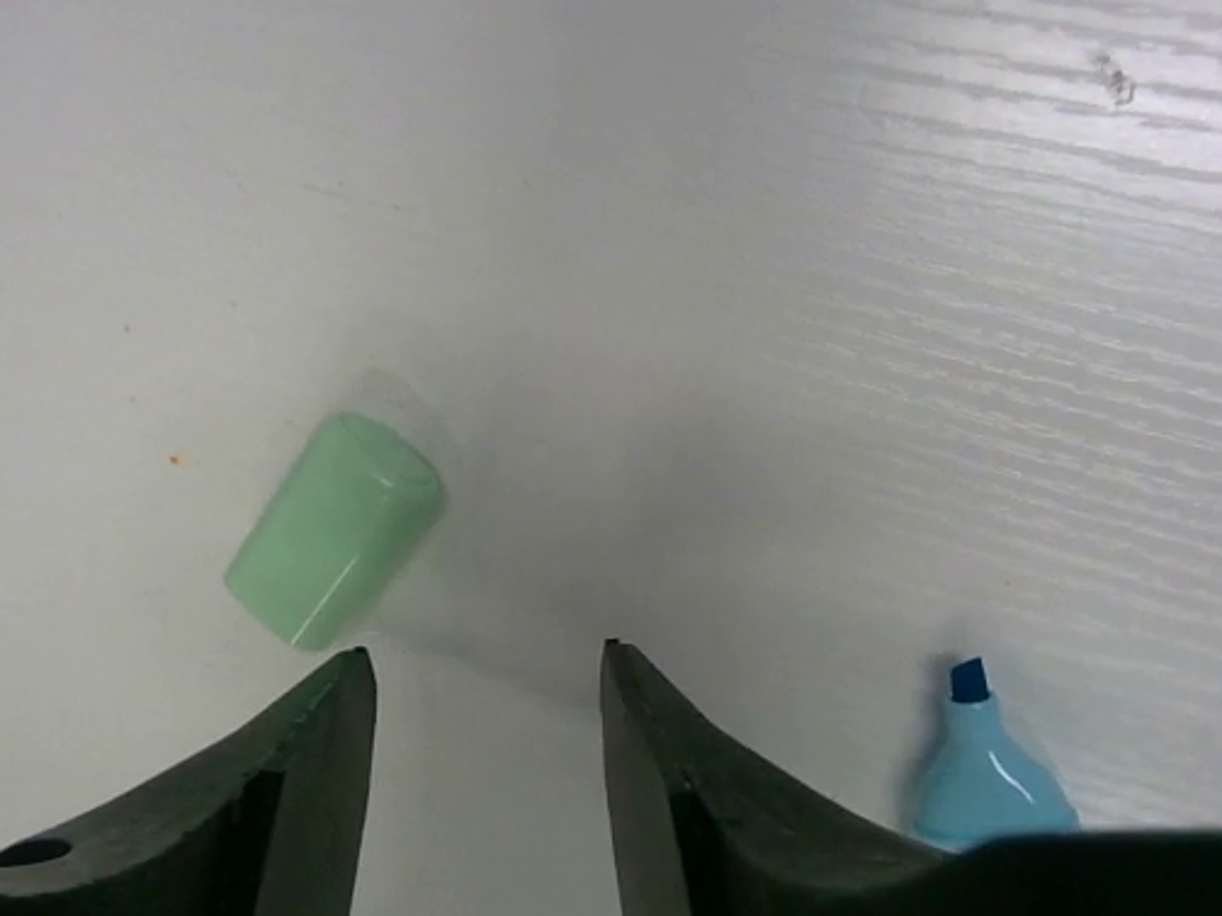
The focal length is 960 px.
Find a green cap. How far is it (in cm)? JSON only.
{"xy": [360, 494], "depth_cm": 17.5}
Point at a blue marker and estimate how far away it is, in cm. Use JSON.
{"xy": [987, 790], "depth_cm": 14.4}
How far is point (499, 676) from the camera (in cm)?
17.8
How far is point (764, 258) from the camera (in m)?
0.148
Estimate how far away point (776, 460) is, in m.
0.153
